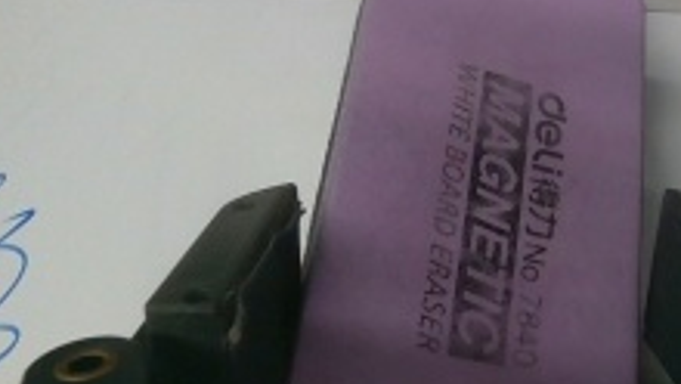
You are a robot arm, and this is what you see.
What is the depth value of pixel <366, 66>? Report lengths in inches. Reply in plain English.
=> The depth is 3.7 inches.
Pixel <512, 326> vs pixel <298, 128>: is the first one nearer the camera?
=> Yes.
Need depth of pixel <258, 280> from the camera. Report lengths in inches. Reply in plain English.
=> About 3.0 inches.
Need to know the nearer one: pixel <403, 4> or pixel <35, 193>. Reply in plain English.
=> Pixel <403, 4> is in front.
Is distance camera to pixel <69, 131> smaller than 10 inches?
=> Yes.
